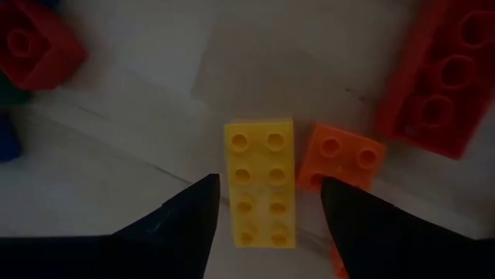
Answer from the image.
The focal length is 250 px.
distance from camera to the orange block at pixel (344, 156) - 11.1 cm
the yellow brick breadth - 3.1 cm
